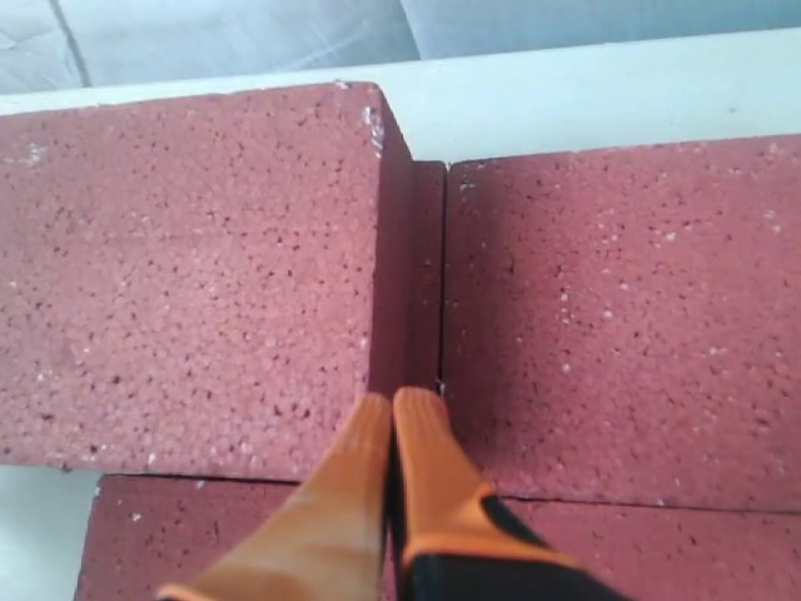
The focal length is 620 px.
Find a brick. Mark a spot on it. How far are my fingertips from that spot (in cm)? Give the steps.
Where the fingertips would meet: pixel (395, 437), depth: about 12.0 cm
Brick: pixel (623, 281), depth: about 20.4 cm
Ahead = object depth - fingertip depth = 20.4 - 12.0 = 8.4 cm
Right of the fingertips: about 7.5 cm
Down from the fingertips: about -3.0 cm
Distance = sqrt(ahead^2 + right^2 + down^2) = sqrt(8.4^2 + 7.5^2 + (-3.0)^2) = 11.7 cm
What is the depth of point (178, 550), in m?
0.21
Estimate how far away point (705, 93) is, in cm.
25.2
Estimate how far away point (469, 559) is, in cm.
6.6
